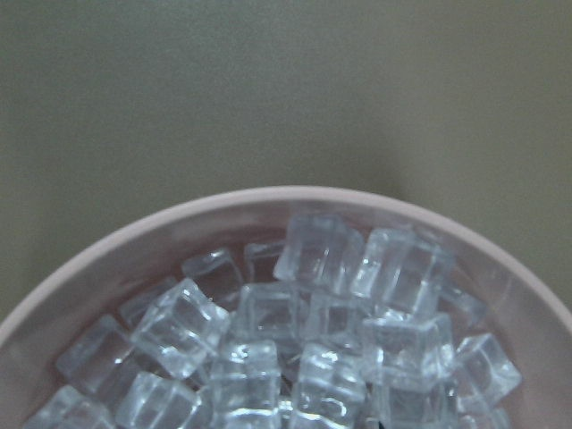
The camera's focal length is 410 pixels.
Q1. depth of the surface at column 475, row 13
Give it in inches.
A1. 8.5 inches

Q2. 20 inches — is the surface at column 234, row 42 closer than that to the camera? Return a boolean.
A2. true

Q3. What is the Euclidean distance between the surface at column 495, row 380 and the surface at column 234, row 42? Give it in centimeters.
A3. 19.0 centimeters

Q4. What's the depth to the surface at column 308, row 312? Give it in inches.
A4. 6.2 inches

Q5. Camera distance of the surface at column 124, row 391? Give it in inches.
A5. 6.1 inches

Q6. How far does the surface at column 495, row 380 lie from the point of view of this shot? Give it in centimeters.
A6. 15.8 centimeters

